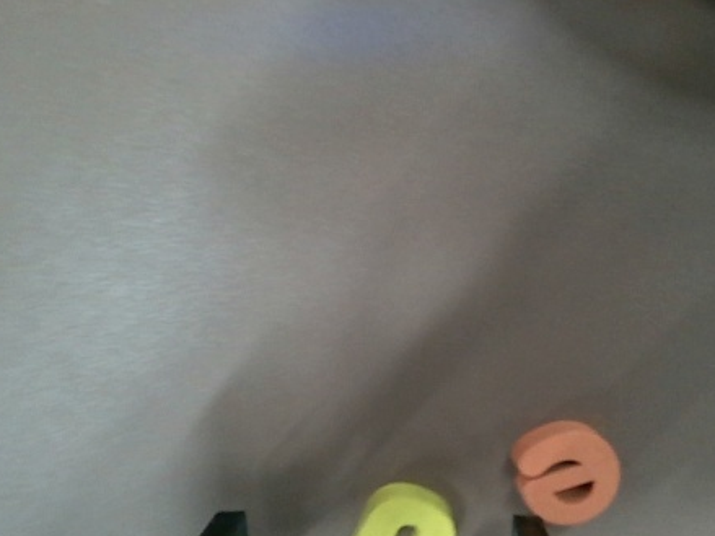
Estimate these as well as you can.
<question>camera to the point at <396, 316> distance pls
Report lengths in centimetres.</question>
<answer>Somewhere near 15.2 centimetres.</answer>
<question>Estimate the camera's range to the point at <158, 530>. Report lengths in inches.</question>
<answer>The point at <158, 530> sits about 6.3 inches away.</answer>
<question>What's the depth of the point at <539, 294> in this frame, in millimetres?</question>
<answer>Somewhere near 150 millimetres.</answer>
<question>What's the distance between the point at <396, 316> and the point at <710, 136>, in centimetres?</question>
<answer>Straight line: 8.6 centimetres.</answer>
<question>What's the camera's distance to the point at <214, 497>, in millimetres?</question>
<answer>159 millimetres.</answer>
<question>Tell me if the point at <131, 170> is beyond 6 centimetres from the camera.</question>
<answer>Yes.</answer>
